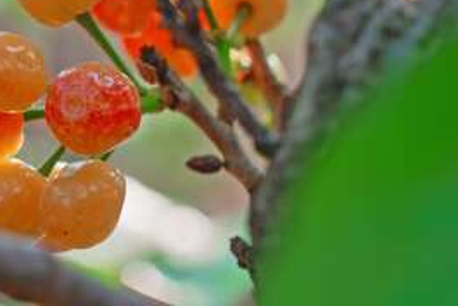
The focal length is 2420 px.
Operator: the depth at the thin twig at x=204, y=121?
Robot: 41.5 centimeters.
